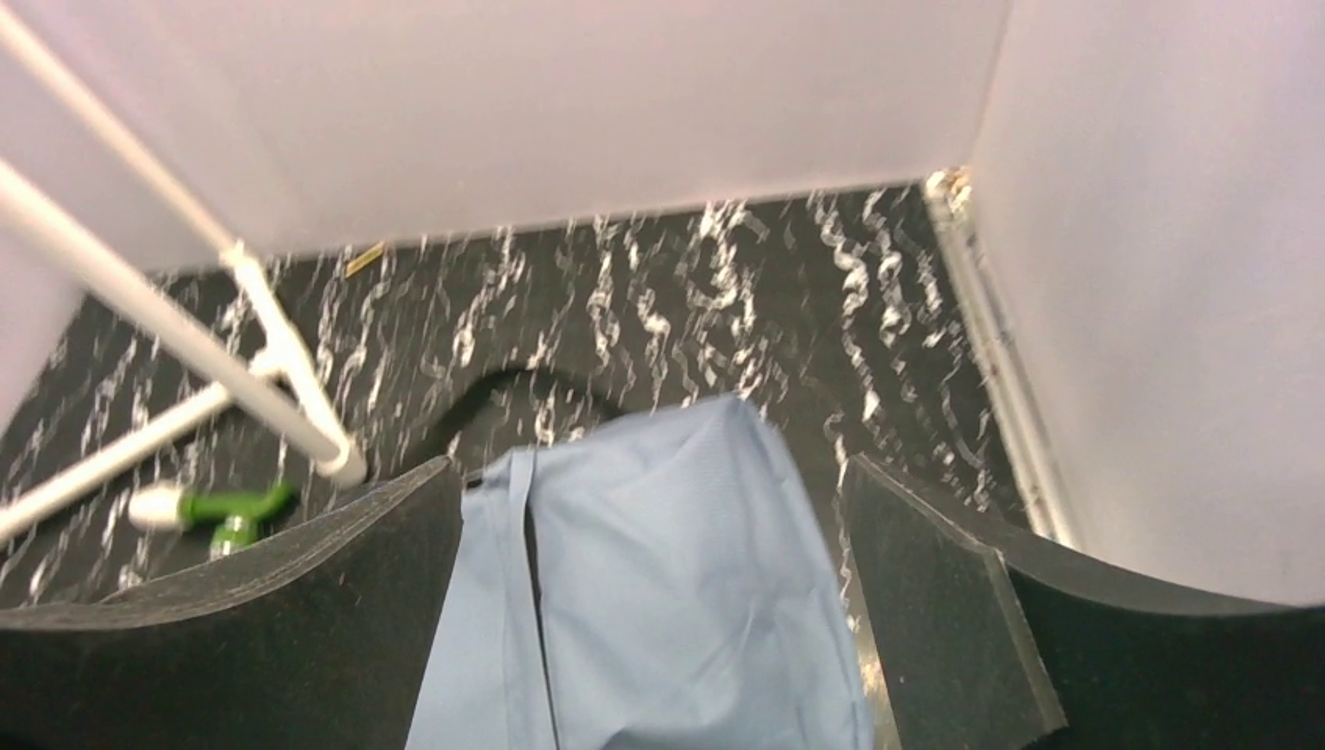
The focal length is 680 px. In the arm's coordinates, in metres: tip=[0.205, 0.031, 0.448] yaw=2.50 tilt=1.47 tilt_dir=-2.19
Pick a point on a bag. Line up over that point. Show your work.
Bag: at (672, 594)
Spot straight below the gripper: (729, 695)
Offset right in the picture ≈ -0.031 m
Offset up in the picture ≈ 0.058 m
Picture right, in the arm's axes = (cos(yaw), sin(yaw)) = (cos(2.50), sin(2.50)) = (-0.801, 0.598)
Picture up, in the arm's axes = (-sin(yaw), cos(yaw)) = (-0.598, -0.801)
Move = offset right × picture right + offset up × picture up = -0.031 × (-0.801, 0.598) + 0.058 × (-0.598, -0.801) = (-0.010, -0.065) m
Target = tip + move = (0.205, 0.031) + (-0.010, -0.065) = (0.195, -0.034) m
Distance to move = √((-0.010)² + (-0.065)²) = 0.066 m
Lined up to begin with (within 0.02 m)? 0.066 ≥ 0.02, so no
